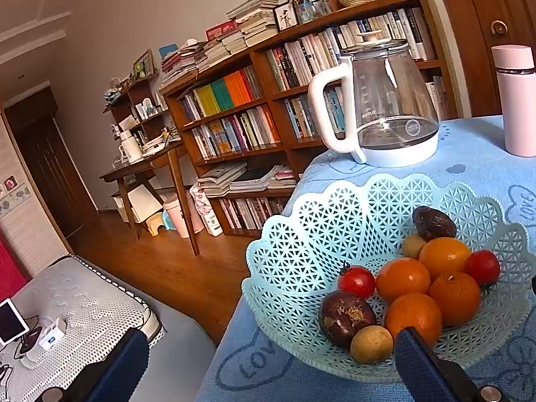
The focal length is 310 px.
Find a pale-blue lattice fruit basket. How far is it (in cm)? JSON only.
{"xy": [356, 225], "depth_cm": 28.8}
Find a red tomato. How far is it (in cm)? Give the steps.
Pixel: (356, 279)
Endpoints: (340, 273), (375, 287)
Apparent size = √((375 − 340)² + (287 − 273)²) = 38 px
Real size ≈ 2.9 cm
Depth = focal length × real size ÷ apparent size = 310 × 2.9 ÷ 38 = 23.7 cm
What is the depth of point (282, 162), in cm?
177.6
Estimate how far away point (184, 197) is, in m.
2.009
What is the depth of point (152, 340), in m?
0.963
